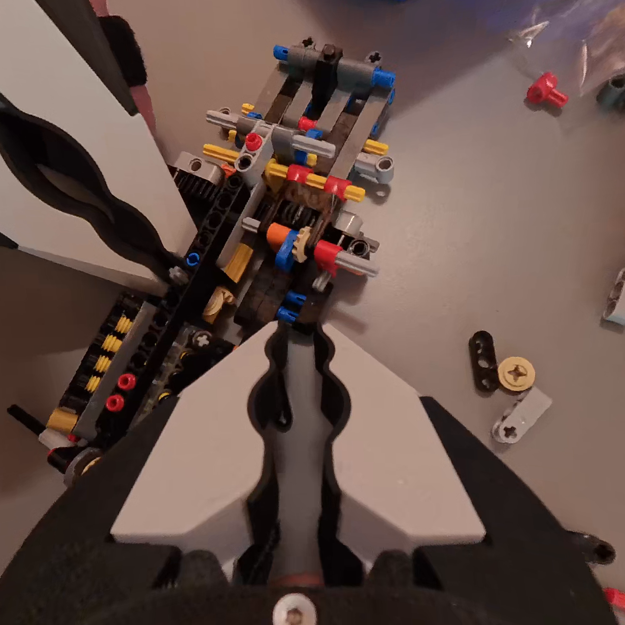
Prompt: In this photo, does point (572, 35) lie less than 0.08m from the point the shot was taken from?
A. Yes
B. No
Response: B

Prompt: For this image, is point (552, 11) less than 0.082m away from the camera?
A. Yes
B. No
Response: B

Prompt: What distance separates the model at (288, 213) from the camera?
A. 0.145m
B. 0.256m
Response: A

Prompt: Tell me the distance from the camera to point (216, 319).
A. 0.086m
B. 0.161m
Response: B

Prompt: Depth of point (418, 250) from the viewer?
A. 0.064m
B. 0.102m
C. 0.163m
D. 0.259m
Response: C

Prompt: What's the depth to point (422, 246)?
A. 0.163m
B. 0.075m
C. 0.352m
D. 0.035m
Response: A

